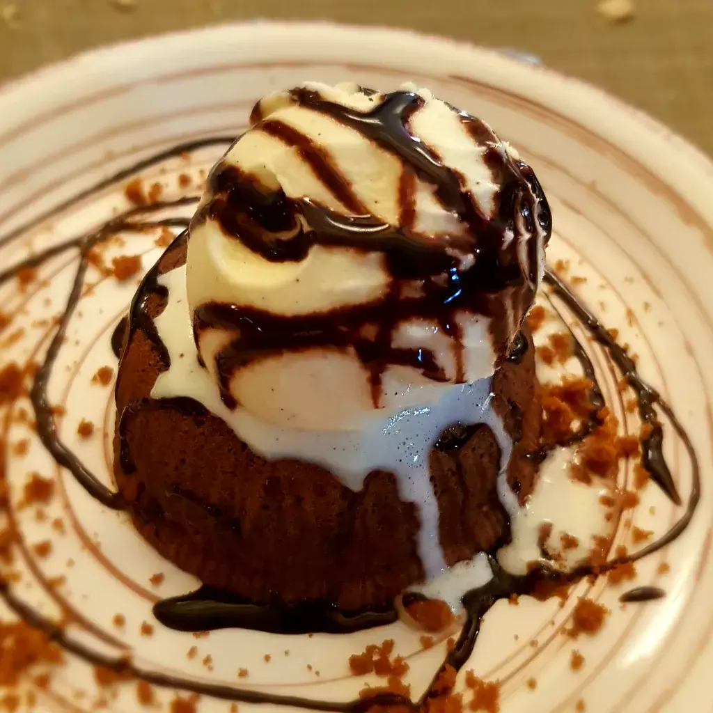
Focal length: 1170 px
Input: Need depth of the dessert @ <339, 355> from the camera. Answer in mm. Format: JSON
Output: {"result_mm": 179}
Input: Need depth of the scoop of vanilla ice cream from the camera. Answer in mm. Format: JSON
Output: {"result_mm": 175}
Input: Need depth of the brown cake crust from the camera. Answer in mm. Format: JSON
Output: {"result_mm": 203}
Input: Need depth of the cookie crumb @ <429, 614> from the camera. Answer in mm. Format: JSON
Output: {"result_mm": 208}
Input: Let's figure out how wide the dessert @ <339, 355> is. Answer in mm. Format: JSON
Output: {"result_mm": 68}
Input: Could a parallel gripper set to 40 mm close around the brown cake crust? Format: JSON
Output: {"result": false}
